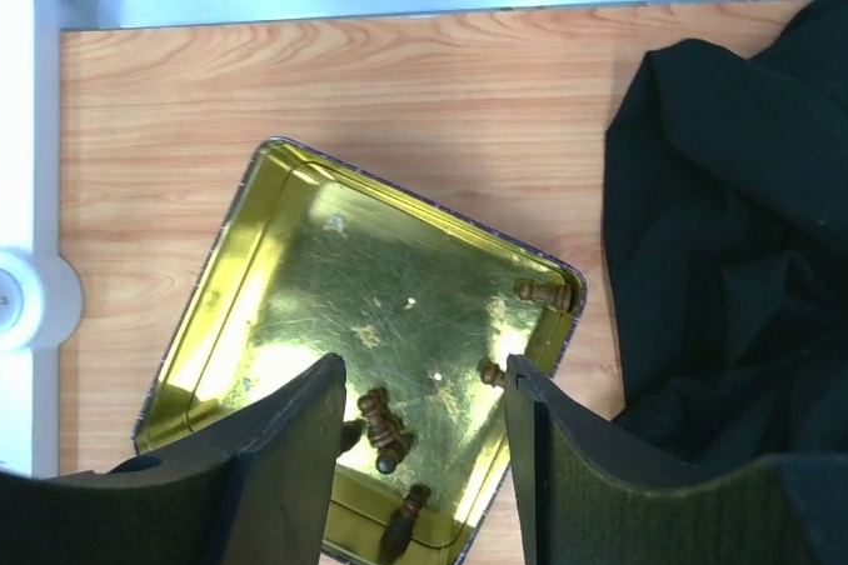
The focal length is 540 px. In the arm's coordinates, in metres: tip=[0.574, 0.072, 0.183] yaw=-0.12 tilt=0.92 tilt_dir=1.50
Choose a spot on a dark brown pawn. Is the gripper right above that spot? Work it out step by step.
Dark brown pawn: at (397, 536)
Spot straight below the gripper: (449, 345)
Gap right in the image ≈ -0.026 m
Gap up in the image ≈ -0.101 m
Image right, in the arm's axes = (cos(yaw), sin(yaw)) = (cos(-0.12), sin(-0.12)) = (0.993, -0.120)
Image up, in the arm's axes = (-sin(yaw), cos(yaw)) = (0.120, 0.993)
Move = gap right × image right + gap up × image up = -0.026 × (0.993, -0.120) + (-0.101) × (0.120, 0.993) = (-0.038, -0.097) m
Target = tip + move = (0.574, 0.072) + (-0.038, -0.097) = (0.536, -0.025) m
Distance to move = √((-0.038)² + (-0.097)²) = 0.104 m
Lined up (within 0.02 m)? 0.104 ≥ 0.02, so no
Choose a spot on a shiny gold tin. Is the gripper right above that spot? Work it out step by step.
Shiny gold tin: at (355, 274)
Spot straight below the gripper: (449, 345)
Gap right in the image ≈ -0.052 m
Gap up in the image ≈ 0.039 m
Image right, in the arm's axes = (cos(yaw), sin(yaw)) = (cos(-0.12), sin(-0.12)) = (0.993, -0.120)
Image up, in the arm's axes = (-sin(yaw), cos(yaw)) = (0.120, 0.993)
Move = gap right × image right + gap up × image up = -0.052 × (0.993, -0.120) + 0.039 × (0.120, 0.993) = (-0.047, 0.045) m
Target = tip + move = (0.574, 0.072) + (-0.047, 0.045) = (0.527, 0.117) m
Distance to move = √((-0.047)² + 0.045²) = 0.065 m
Lined up (within 0.02 m)? 0.065 ≥ 0.02, so no
